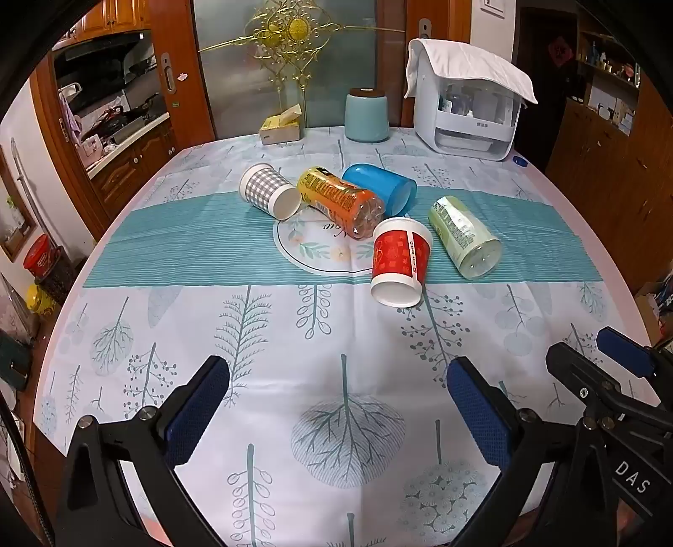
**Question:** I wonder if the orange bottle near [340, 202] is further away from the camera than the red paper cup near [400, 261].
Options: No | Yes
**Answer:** Yes

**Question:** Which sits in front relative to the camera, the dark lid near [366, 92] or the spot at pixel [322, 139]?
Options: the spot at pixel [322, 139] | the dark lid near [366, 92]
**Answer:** the dark lid near [366, 92]

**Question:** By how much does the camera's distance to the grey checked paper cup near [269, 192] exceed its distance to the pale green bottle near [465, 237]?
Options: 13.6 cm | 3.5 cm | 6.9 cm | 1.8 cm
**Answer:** 6.9 cm

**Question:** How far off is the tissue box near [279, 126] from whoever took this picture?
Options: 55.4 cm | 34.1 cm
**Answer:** 55.4 cm

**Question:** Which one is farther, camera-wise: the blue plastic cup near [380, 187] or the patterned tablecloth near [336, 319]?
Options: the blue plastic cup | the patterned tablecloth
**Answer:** the blue plastic cup

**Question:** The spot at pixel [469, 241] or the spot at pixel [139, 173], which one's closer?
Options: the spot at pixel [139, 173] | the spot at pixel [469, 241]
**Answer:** the spot at pixel [469, 241]

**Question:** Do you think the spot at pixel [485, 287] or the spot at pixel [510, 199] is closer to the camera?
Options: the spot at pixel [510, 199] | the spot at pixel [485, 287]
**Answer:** the spot at pixel [485, 287]

